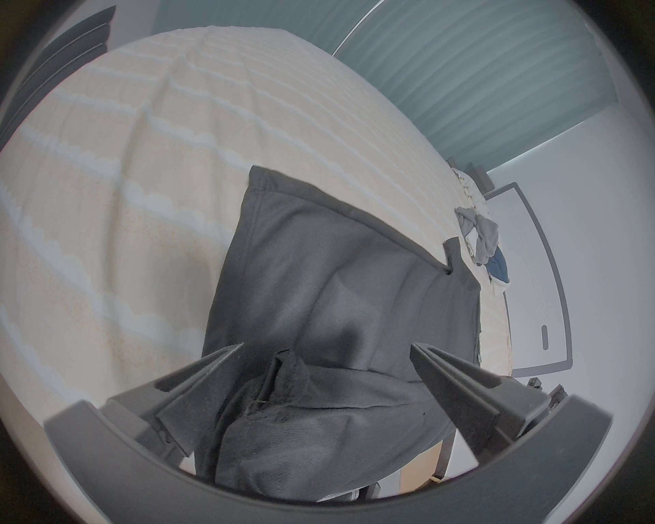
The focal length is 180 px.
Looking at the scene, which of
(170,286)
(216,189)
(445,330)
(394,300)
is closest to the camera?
(170,286)

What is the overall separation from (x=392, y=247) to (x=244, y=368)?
0.202 metres

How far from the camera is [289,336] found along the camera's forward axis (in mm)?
116

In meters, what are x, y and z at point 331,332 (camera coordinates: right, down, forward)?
(0.004, 0.055, 0.134)

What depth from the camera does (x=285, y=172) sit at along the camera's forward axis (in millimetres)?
168

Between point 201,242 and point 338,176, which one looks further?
point 338,176

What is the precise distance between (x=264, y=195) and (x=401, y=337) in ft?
0.652

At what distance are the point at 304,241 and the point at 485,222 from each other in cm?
73.6

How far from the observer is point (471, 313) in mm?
344

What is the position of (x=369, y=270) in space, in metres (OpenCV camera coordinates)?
(0.045, 0.008, 0.180)

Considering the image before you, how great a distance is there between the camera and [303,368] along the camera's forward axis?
0.109m

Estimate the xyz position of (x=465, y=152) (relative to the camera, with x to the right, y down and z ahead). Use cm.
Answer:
(135.3, -106.7, 126.5)

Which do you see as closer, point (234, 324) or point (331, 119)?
point (234, 324)

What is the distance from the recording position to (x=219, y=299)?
0.329 ft

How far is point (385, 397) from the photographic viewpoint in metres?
0.133

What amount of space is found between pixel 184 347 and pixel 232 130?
0.199 meters

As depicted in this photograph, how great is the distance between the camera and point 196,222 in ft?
0.353

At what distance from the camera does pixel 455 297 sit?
306 millimetres

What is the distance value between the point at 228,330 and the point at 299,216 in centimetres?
10.5

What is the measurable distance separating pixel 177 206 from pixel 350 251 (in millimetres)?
152

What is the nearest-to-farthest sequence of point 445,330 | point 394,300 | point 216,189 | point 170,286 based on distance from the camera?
point 170,286 < point 216,189 < point 394,300 < point 445,330

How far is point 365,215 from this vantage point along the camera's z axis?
0.199 metres

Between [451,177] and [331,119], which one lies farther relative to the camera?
[451,177]
